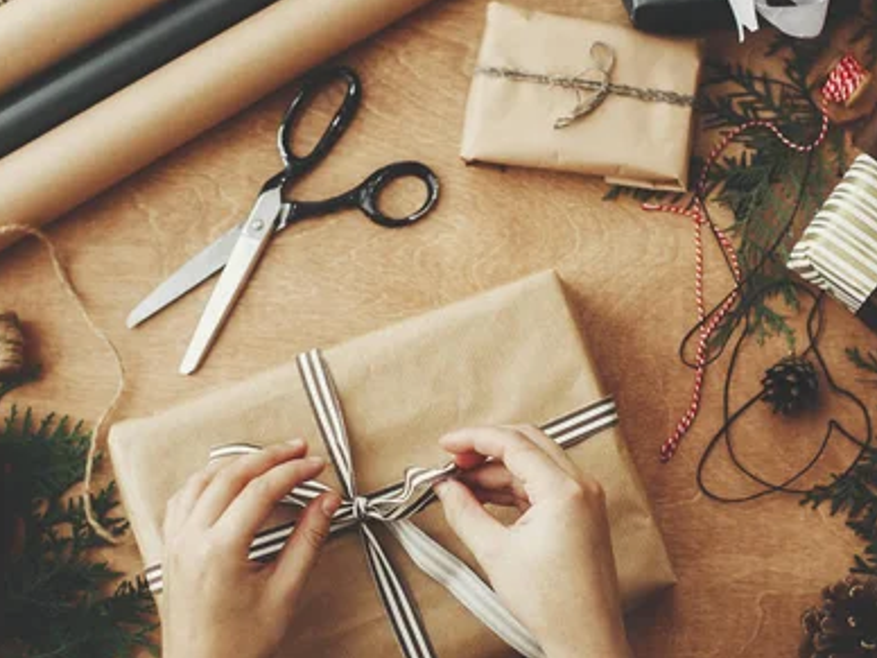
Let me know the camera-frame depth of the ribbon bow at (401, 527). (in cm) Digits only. 84.0
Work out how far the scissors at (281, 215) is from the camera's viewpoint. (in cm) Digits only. 91.4
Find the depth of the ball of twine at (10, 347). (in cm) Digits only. 89.2
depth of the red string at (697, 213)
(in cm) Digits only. 93.1
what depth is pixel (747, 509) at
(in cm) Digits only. 91.6
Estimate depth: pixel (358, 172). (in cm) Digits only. 92.9
